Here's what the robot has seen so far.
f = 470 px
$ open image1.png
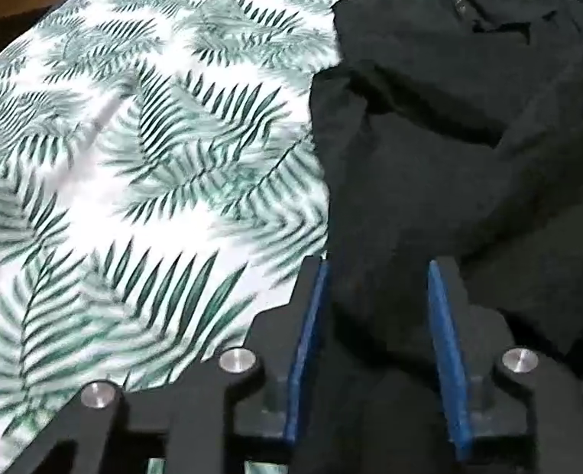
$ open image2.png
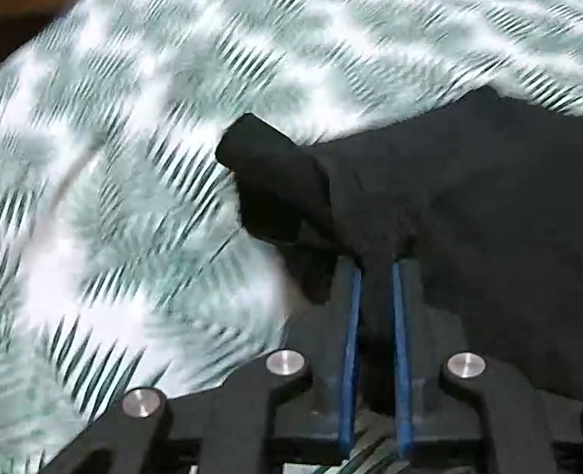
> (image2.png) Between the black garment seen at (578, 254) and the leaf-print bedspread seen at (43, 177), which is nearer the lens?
The black garment.
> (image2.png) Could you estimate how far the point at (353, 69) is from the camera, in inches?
20.0 inches or so.
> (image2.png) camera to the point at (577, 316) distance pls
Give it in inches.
The depth is 8.8 inches.
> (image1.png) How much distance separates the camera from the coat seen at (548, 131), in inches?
Maybe 9.8 inches.
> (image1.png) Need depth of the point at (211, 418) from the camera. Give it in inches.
2.9 inches from the camera.
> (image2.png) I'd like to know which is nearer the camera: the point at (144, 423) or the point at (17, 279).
The point at (144, 423) is nearer the lens.
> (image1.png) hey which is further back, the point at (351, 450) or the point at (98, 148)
the point at (98, 148)
